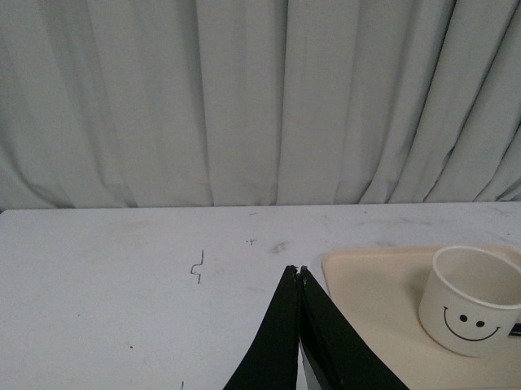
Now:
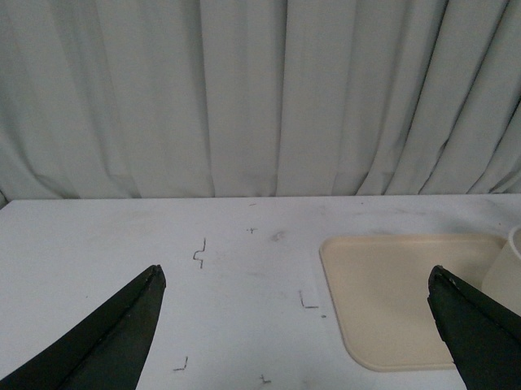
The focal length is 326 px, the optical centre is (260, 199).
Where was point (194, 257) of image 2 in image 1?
[192, 272]
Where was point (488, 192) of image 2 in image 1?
[495, 199]
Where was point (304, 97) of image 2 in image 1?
[305, 104]
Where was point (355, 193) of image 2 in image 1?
[358, 202]
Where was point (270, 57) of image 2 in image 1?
[270, 62]
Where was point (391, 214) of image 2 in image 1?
[396, 224]
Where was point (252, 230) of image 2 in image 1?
[252, 241]
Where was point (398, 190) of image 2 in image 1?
[402, 198]
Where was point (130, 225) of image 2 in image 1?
[126, 236]
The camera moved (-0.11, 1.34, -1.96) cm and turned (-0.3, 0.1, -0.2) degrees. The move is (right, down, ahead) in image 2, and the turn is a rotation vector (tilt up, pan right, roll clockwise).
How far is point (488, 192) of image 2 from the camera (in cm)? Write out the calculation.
Same point in image 1: (495, 199)
Lens distortion: small
With the camera's turn undone = (495, 199) rotated by (0.3, -0.1, 0.2) degrees = (494, 198)
Parallax in x = 494 - 488 = 6 px, too small to triangulate
Depth: about 65.0 cm
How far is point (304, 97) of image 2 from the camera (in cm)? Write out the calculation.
Same point in image 1: (305, 104)
Lens distortion: small
With the camera's turn undone = (305, 104) rotated by (0.3, -0.1, 0.2) degrees = (305, 102)
Parallax in y = 102 - 97 = 5 px, too small to triangulate
Depth: about 50.1 cm
